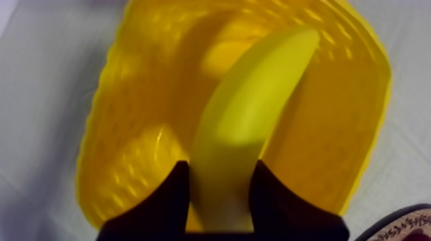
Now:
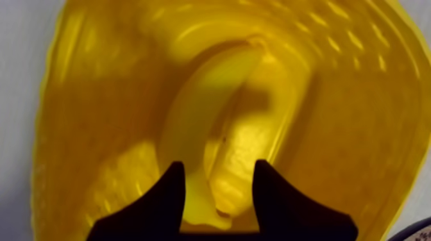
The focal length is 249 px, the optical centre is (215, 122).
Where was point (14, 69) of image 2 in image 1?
[51, 59]
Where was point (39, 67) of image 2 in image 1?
[75, 58]
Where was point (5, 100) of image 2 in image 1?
[39, 85]
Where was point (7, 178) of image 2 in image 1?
[32, 155]
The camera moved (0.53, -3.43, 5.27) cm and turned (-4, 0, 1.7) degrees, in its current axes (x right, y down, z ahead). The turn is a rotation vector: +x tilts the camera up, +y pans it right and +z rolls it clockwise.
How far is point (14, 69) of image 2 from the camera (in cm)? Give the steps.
Same point in image 1: (51, 59)
Lens distortion: too large to triangulate
Depth ≈ 19.3 cm
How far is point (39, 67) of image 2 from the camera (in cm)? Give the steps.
Same point in image 1: (75, 58)
Lens distortion: too large to triangulate
Depth ≈ 19.4 cm
